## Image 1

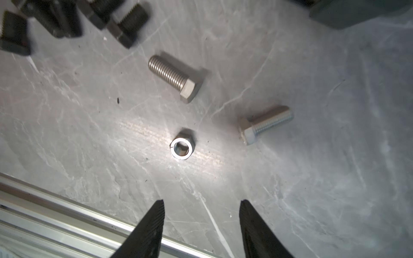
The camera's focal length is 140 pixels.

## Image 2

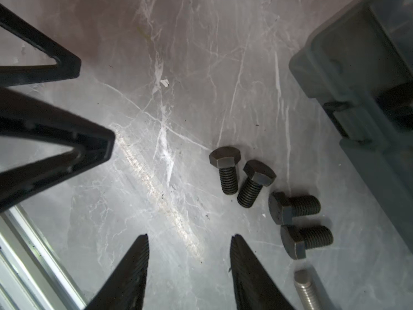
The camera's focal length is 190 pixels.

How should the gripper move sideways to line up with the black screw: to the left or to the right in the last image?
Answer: Right
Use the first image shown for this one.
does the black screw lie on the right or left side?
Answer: Left
